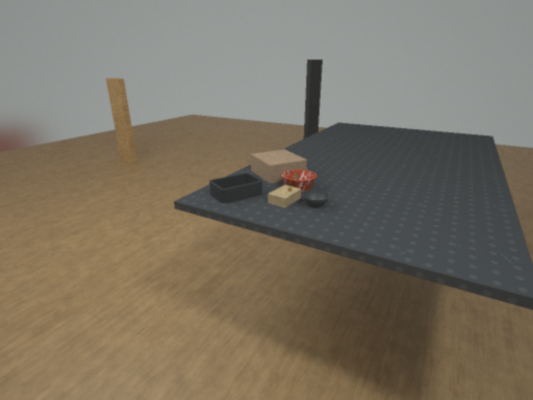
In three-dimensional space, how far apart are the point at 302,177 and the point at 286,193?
7.1 in
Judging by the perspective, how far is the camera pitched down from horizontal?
23°
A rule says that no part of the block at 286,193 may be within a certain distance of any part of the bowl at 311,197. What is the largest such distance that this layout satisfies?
0.9 in
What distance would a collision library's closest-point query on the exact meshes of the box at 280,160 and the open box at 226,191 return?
2.9 in
